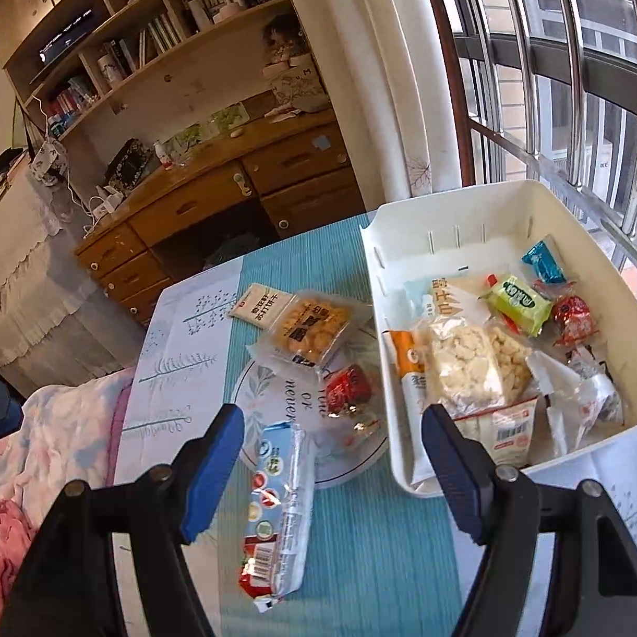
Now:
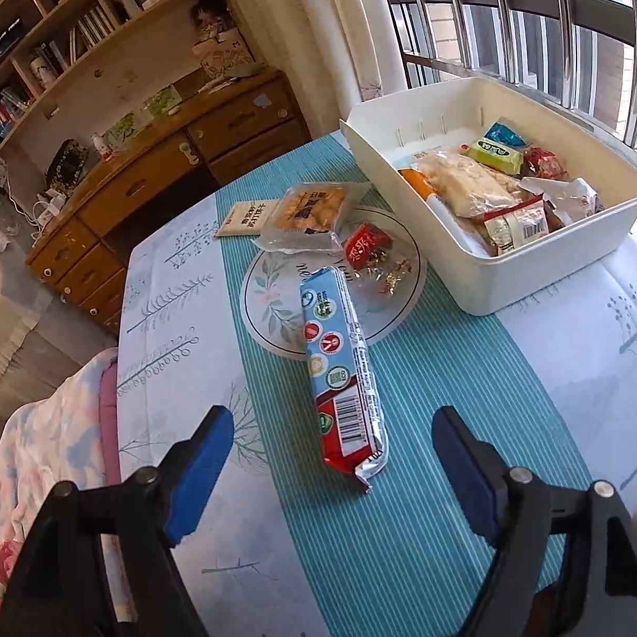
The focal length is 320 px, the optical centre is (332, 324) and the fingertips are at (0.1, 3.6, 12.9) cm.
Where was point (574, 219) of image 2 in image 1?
[565, 433]
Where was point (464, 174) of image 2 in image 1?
[454, 355]
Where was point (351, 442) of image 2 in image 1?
[258, 580]
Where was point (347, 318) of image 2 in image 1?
[287, 483]
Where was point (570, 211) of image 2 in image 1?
[566, 416]
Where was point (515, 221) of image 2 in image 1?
[490, 425]
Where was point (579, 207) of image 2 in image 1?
[578, 415]
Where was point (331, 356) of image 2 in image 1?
[265, 510]
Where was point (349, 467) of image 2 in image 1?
[252, 594]
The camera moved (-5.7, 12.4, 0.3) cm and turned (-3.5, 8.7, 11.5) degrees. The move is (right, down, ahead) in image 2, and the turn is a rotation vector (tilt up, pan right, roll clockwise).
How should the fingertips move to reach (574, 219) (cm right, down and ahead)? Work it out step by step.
Same point in image 1: (565, 433)
Lens distortion: too large to triangulate
Depth ≈ 21.0 cm
Right of the camera ≈ 21.3 cm
Down from the camera ≈ -9.2 cm
Offset = (right, down, depth) - fingertips = (21.3, -9.2, 21.0) - (0.1, 3.6, 12.9) = (21.2, -12.8, 8.1) cm
Would closing now pinch that exact spot? no
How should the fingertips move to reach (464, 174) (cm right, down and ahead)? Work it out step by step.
Same point in image 1: (454, 355)
Lens distortion: too large to triangulate
Depth ≈ 23.5 cm
Right of the camera ≈ 11.3 cm
Down from the camera ≈ -12.9 cm
Offset = (right, down, depth) - fingertips = (11.3, -12.9, 23.5) - (0.1, 3.6, 12.9) = (11.2, -16.5, 10.6) cm
Would closing now pinch that exact spot? no
